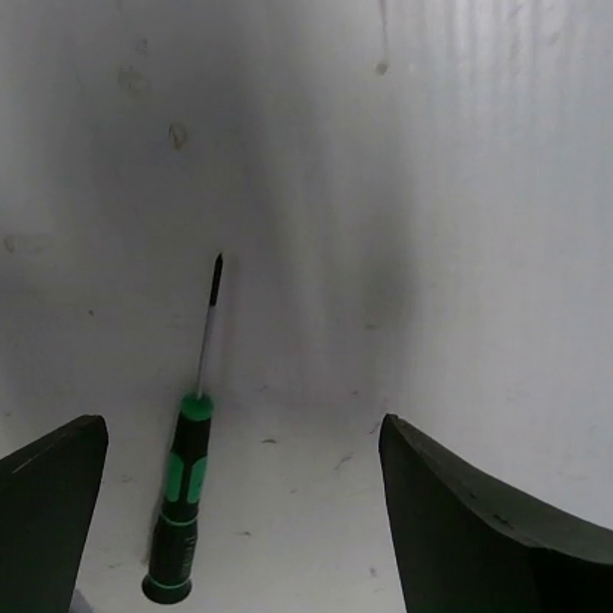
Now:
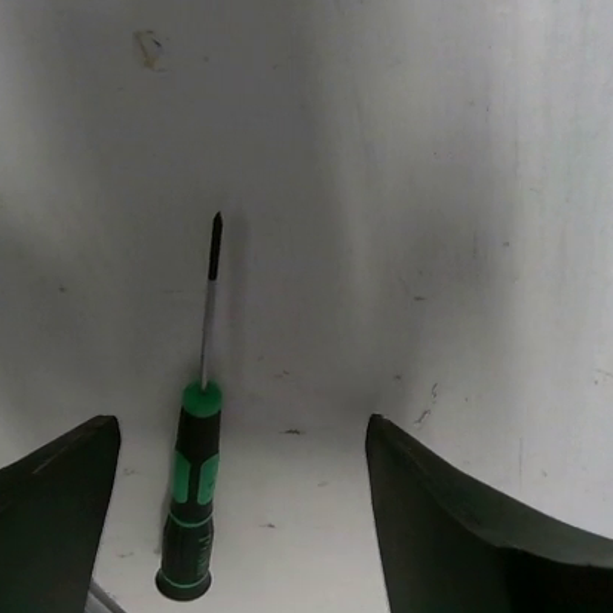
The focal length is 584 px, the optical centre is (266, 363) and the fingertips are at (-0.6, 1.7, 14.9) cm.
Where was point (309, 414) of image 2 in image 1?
[285, 425]
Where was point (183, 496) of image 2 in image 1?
[174, 495]
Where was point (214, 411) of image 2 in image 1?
[206, 417]
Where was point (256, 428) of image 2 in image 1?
[238, 436]
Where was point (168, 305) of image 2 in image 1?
[174, 327]
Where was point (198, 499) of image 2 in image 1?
[187, 498]
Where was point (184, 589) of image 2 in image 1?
[168, 591]
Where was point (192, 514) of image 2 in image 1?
[181, 513]
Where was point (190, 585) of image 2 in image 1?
[174, 586]
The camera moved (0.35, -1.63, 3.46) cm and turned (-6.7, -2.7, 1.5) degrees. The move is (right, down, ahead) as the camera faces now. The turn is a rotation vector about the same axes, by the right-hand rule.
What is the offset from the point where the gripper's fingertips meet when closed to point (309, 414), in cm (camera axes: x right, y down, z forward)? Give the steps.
Same point in image 1: (285, 425)
Lens distortion: small
Without the rotation = (285, 425) rotated by (6.7, 2.7, -1.5) degrees = (313, 356)
Disparity in y = 356 - 414 = -58 px
Pixels from centre = 356 - 363 = -7 px
Depth = (focal length · move down - pixels from centre · move ahead) / disparity = (584 · (-1.63) - (-7) · 3.46) / (-58) = (-951.92 - (-24.22)) / (-58) = -927.7 / (-58) = 16.0 cm
Right of the camera = (x - centre x) · depth / focal length = (309 - 266) · 16.0 / 584 = 1.2 cm
Down from the camera = (y - centre y) · depth / focal length = (414 - 363) · 16.0 / 584 = 1.4 cm
From the fingertips = (right, down, depth) - fingertips = (1.2, 1.4, 16.0) - (-0.6, 1.7, 14.9) = (1.8, -0.3, 1.1) cm
Between the fingers? maybe
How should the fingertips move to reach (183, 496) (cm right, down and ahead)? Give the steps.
Same point in image 1: (174, 495)
Lens distortion: small
Without the rotation = (174, 495) rotated by (6.7, 2.7, -1.5) degrees = (206, 426)
Disparity in y = 426 - 496 = -70 px
Pixels from centre = 426 - 363 = 63 px
Depth = (focal length · move down - pixels from centre · move ahead) / disparity = (584 · (-1.63) - 63 · 3.46) / (-70) = (-951.92 - 217.98) / (-70) = -1169.9 / (-70) = 16.7 cm
Right of the camera = (x - centre x) · depth / focal length = (183 - 266) · 16.7 / 584 = -2.4 cm
Down from the camera = (y - centre y) · depth / focal length = (496 - 363) · 16.7 / 584 = 3.8 cm
From the fingertips = (right, down, depth) - fingertips = (-2.4, 3.8, 16.7) - (-0.6, 1.7, 14.9) = (-1.8, 2.1, 1.8) cm
Between the fingers? no
